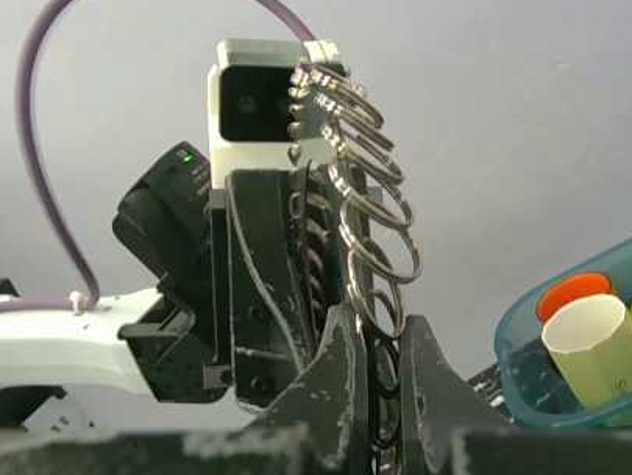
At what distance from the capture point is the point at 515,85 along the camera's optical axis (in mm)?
743

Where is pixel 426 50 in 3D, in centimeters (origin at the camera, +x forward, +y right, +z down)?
(73.3, 13.5, -22.6)

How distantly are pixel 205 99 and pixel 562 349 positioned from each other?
50.9 cm

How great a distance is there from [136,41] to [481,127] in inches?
16.94

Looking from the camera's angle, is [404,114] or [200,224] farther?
[404,114]

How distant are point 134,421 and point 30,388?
388mm

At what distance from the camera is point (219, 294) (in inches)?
11.56

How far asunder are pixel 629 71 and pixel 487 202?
0.24 m

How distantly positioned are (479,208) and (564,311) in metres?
0.24

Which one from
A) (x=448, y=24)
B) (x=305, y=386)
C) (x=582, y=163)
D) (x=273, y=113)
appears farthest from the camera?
(x=582, y=163)

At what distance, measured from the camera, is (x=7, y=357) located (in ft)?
1.51

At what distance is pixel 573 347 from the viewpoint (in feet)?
1.74

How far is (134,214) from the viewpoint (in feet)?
1.05

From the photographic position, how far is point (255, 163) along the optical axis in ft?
0.97

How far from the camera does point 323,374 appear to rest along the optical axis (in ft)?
0.34

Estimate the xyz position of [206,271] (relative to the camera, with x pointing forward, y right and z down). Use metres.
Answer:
(0.331, -0.056, 0.018)

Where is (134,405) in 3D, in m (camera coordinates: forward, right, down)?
(0.880, -0.249, 0.233)

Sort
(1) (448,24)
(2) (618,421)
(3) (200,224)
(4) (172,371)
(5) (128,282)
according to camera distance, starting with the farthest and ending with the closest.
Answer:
1. (5) (128,282)
2. (1) (448,24)
3. (2) (618,421)
4. (4) (172,371)
5. (3) (200,224)

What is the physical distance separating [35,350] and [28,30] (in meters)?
0.45

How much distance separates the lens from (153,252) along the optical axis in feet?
1.06

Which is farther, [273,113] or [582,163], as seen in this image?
[582,163]

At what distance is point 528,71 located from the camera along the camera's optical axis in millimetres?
738
